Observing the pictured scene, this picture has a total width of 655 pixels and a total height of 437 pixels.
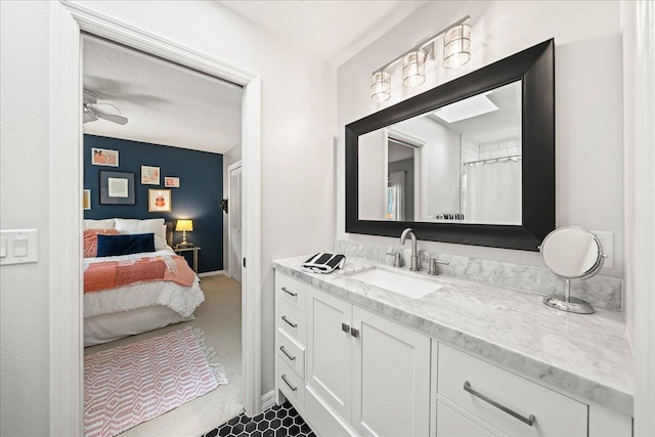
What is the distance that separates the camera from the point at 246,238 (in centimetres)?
157

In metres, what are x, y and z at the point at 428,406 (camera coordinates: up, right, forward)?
(-0.61, 0.33, 0.79)

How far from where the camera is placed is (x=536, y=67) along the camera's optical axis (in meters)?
1.00

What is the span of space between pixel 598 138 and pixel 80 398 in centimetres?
233

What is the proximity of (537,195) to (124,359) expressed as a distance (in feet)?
10.2

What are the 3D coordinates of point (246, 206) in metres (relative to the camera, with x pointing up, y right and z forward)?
(0.08, -0.52, 1.57)

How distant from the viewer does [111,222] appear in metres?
3.93

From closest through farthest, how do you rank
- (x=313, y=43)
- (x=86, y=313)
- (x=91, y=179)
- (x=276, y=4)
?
1. (x=276, y=4)
2. (x=313, y=43)
3. (x=86, y=313)
4. (x=91, y=179)

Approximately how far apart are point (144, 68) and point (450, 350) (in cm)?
300

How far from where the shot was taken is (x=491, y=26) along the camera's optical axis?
1.16 m

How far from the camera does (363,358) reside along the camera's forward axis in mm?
1021

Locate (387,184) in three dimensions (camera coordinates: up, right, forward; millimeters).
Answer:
(231, 409, 1673)

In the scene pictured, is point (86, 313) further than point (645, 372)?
Yes

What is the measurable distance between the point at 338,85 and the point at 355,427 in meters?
2.22

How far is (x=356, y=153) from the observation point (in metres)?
1.85

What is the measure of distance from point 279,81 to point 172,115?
231 cm

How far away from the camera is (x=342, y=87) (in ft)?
6.48

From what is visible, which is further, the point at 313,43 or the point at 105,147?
the point at 105,147

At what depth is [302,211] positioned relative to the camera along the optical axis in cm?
182

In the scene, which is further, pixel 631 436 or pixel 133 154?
pixel 133 154

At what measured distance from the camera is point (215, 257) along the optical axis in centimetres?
503

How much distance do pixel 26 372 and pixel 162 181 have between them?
4204 mm

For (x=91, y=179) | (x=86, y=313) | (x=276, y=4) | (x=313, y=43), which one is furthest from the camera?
(x=91, y=179)
